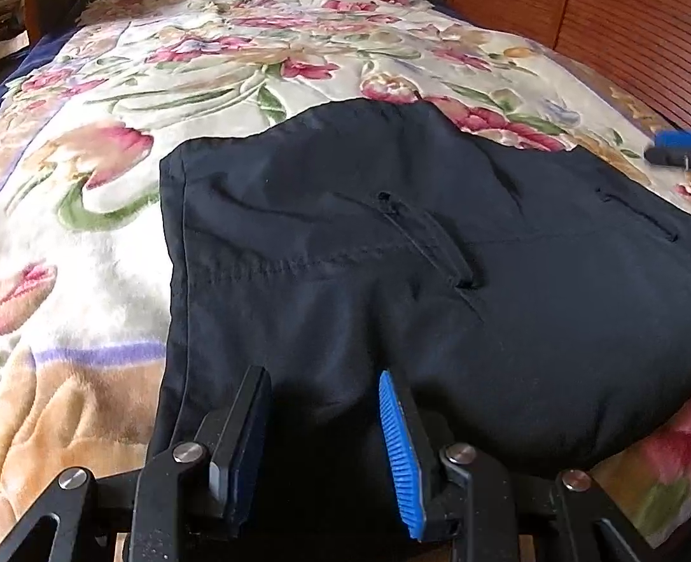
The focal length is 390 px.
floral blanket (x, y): (221, 67)
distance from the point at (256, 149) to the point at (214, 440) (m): 0.22
